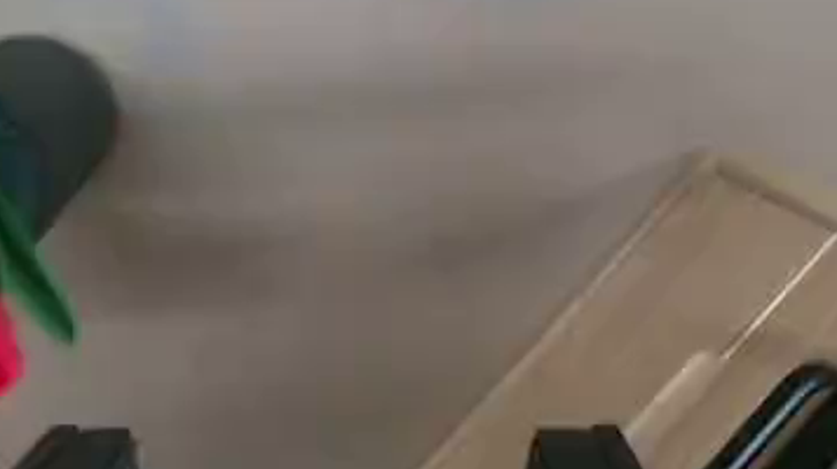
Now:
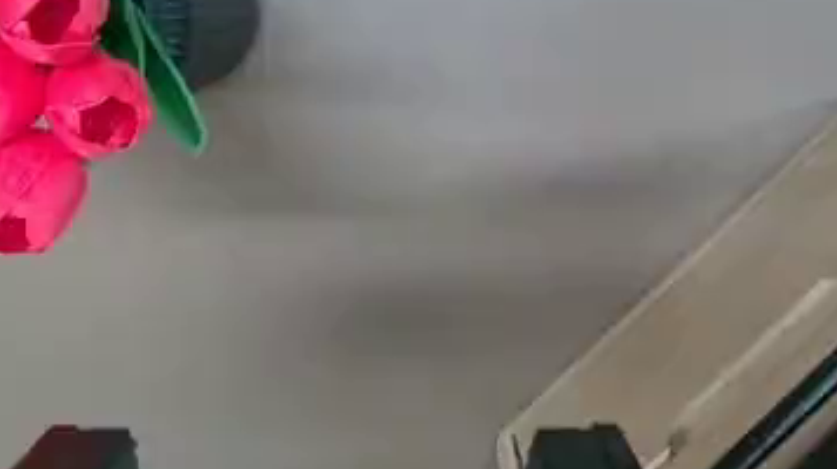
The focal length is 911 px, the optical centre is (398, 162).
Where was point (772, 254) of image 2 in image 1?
[644, 317]
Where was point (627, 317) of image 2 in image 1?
[509, 373]
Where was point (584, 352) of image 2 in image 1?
[471, 410]
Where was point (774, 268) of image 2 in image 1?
[647, 334]
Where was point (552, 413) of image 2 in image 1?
out of view
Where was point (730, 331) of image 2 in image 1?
[611, 401]
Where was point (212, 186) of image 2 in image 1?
[78, 287]
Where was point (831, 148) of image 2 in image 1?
[690, 203]
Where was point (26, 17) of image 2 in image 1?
out of view
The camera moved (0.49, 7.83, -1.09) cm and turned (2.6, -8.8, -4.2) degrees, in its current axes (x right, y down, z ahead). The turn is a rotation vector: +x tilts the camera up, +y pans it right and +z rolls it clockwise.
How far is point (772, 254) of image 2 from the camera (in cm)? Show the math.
In image 1: (644, 317)
Lens distortion: small
Without the rotation = (644, 317) rotated by (-2.6, 8.8, 4.2) degrees = (790, 394)
Disparity in y = 394 - 254 = 140 px
Pixels from centre = 394 - 162 = 232 px
Depth = (focal length × move down - pixels from centre × move ahead) / disparity = (911 × 7.83 - 232 × (-1.09)) / 140 = (7133.13 - (-252.88)) / 140 = 7386.01 / 140 = 52.8 cm
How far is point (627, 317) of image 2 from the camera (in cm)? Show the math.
In image 1: (509, 373)
Lens distortion: small
Without the rotation = (509, 373) rotated by (-2.6, 8.8, 4.2) degrees = (639, 437)
Disparity in y = 437 - 317 = 120 px
Pixels from centre = 437 - 162 = 275 px
Depth = (focal length × move down - pixels from centre × move ahead) / disparity = (911 × 7.83 - 275 × (-1.09)) / 120 = (7133.13 - (-299.75)) / 120 = 7432.88 / 120 = 61.9 cm
